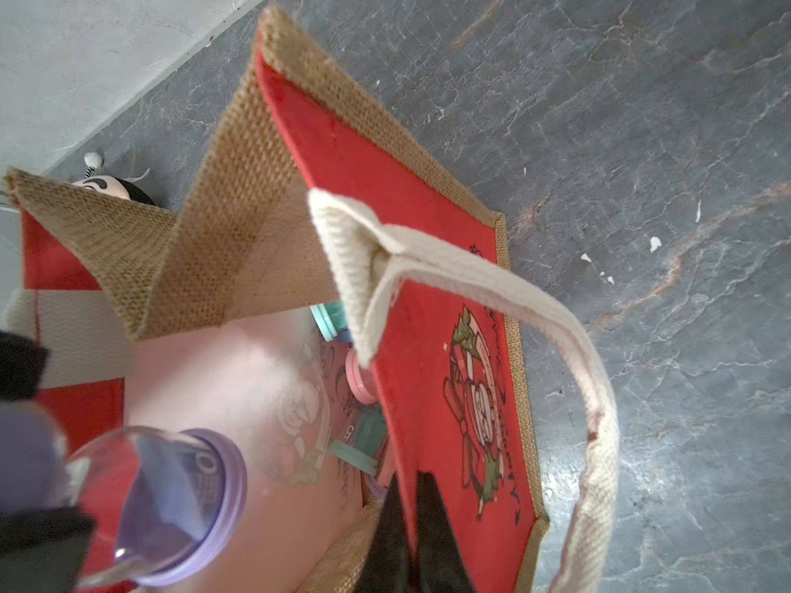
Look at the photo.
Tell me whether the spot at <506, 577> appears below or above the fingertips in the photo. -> The spot at <506, 577> appears below the fingertips in the photo.
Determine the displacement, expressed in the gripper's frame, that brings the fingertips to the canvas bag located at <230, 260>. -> It's 7.0 cm left, 4.5 cm up and 5.0 cm forward in the gripper's frame.
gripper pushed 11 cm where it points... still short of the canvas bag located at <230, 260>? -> No.
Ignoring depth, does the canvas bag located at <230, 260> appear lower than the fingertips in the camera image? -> No.
